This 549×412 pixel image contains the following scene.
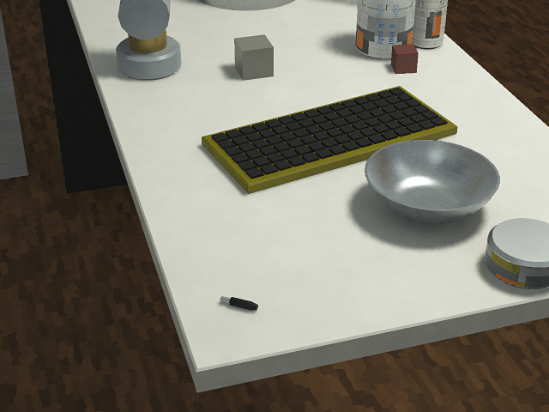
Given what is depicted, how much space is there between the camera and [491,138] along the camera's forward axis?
4.038ft

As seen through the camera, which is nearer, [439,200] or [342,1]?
[439,200]

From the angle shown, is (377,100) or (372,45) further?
(372,45)

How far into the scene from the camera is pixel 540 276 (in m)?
0.962

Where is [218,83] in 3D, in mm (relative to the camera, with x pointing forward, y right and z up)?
(1360, -79, 173)

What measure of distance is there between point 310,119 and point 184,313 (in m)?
0.394

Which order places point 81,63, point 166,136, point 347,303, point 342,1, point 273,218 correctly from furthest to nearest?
point 81,63
point 342,1
point 166,136
point 273,218
point 347,303

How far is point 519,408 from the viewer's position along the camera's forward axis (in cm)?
213.5

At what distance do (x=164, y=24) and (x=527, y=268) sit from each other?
63.1 centimetres

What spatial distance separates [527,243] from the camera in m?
0.982

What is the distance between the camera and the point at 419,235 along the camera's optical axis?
1.054 m

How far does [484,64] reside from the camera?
11.794 ft

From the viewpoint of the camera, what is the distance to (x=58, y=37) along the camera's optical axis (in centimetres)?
259.4

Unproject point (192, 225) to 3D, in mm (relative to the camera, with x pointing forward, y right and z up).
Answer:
(1070, -91, -21)

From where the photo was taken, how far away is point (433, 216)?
1026mm

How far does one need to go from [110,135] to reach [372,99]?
5.359 ft

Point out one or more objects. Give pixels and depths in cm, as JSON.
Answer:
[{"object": "plug", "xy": [239, 303], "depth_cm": 94.6}, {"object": "bowl", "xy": [431, 180], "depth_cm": 113.4}]

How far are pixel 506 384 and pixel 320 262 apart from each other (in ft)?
4.345
